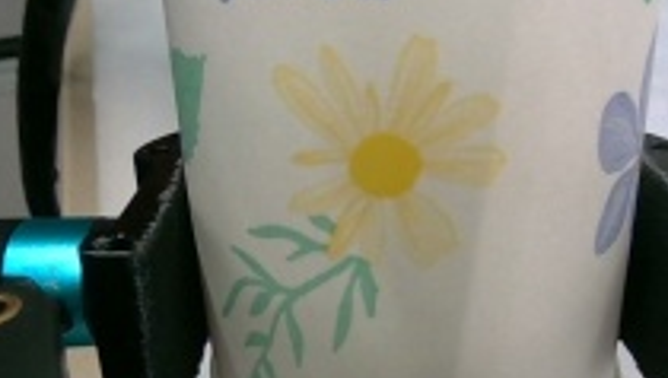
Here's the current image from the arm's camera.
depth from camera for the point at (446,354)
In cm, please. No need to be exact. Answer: 8
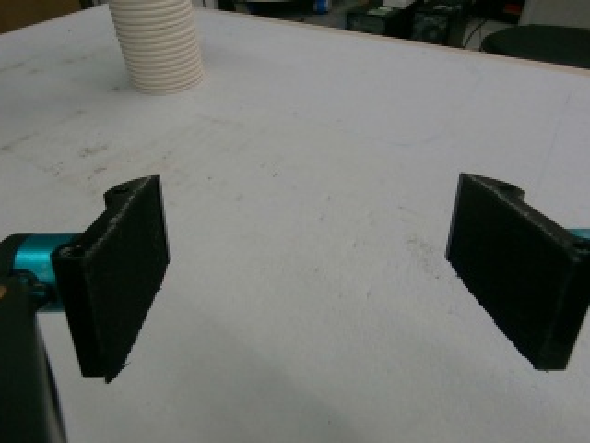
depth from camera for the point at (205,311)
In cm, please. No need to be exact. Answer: 19
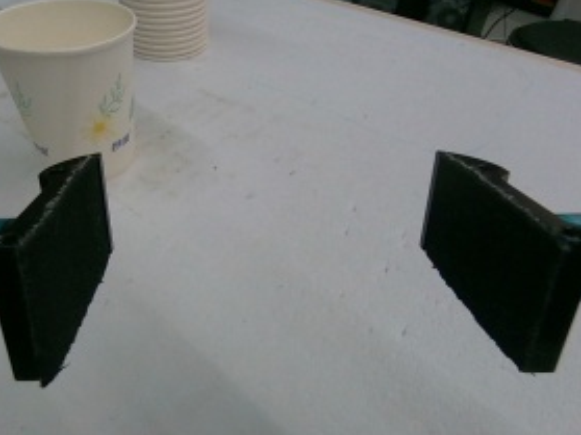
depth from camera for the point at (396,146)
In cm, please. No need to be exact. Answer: 29
